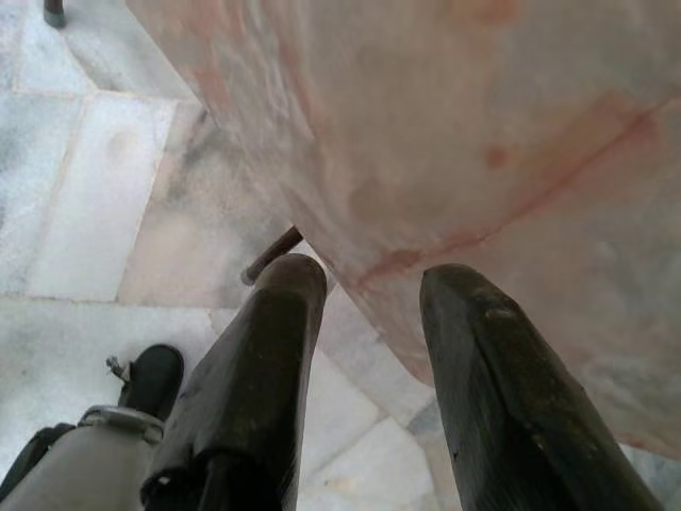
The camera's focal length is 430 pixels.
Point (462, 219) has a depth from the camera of 226 millimetres.
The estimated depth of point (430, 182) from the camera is 227 millimetres.
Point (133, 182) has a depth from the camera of 625 millimetres.
